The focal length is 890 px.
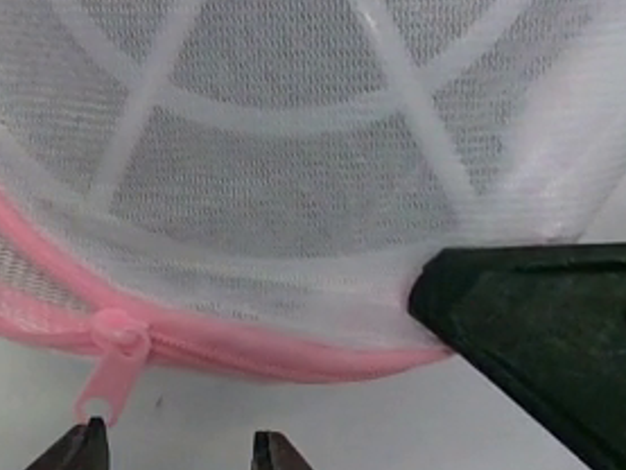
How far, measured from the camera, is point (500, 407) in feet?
1.112

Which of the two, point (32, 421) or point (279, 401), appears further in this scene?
point (279, 401)

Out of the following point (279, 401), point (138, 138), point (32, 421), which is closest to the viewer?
point (138, 138)

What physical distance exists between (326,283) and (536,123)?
44 millimetres

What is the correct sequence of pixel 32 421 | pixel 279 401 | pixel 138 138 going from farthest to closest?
pixel 279 401 → pixel 32 421 → pixel 138 138

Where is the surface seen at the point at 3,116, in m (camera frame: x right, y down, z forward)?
(-0.055, -0.021, 0.155)

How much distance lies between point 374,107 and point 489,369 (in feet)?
0.159

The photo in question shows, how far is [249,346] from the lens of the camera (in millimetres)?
155

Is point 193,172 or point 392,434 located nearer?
point 193,172

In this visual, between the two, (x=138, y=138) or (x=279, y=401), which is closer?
(x=138, y=138)

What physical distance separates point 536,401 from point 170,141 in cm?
7.6

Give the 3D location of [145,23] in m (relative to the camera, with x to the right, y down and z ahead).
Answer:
(-0.027, -0.034, 0.145)

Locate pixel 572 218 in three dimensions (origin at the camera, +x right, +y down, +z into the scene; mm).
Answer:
(44, -2, 159)

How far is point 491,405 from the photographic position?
0.337 metres

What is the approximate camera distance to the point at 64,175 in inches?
6.14

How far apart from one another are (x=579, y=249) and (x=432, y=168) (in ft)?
0.092

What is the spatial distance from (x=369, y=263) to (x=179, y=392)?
0.451 feet

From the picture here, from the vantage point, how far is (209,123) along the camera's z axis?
14.9 cm

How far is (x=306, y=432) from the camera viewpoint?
298 mm

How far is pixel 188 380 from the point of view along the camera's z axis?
280 mm

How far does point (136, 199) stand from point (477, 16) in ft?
0.208

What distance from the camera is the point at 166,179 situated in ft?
0.505

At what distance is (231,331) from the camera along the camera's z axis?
15.5cm
